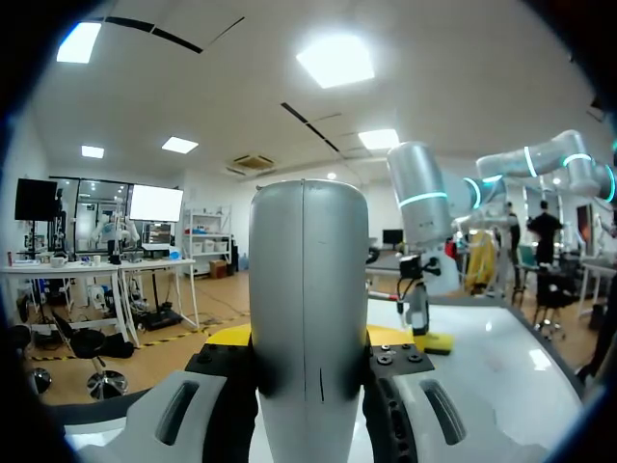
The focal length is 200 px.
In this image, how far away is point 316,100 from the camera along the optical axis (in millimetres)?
2086

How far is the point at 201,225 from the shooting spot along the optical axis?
4.39 m

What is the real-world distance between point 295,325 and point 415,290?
0.32 meters

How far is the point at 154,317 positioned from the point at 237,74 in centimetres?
277.0

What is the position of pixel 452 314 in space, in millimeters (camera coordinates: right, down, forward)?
(419, 229, 480)

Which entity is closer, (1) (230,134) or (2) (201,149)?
(1) (230,134)

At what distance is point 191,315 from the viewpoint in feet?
6.80

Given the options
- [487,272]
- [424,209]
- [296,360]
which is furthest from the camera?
[487,272]

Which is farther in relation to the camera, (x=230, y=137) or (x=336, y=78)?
(x=230, y=137)

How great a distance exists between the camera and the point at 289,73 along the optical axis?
1579 millimetres

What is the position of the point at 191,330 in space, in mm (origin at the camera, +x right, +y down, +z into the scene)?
(-1273, 955, 1704)

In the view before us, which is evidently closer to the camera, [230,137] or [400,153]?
[400,153]

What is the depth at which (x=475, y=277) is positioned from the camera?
2675 mm

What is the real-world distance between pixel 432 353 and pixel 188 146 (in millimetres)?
4111

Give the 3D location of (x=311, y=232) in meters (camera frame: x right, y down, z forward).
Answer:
(0.000, -0.002, 0.073)

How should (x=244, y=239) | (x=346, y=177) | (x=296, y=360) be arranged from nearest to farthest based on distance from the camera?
(x=296, y=360), (x=346, y=177), (x=244, y=239)

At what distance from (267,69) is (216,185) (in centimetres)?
380.8

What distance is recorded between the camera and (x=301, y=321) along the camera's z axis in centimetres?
7.1

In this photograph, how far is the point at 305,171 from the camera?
4.60 m

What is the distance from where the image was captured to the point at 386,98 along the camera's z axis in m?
1.92

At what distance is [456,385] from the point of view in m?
0.20

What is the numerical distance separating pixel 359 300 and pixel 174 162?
16.241ft
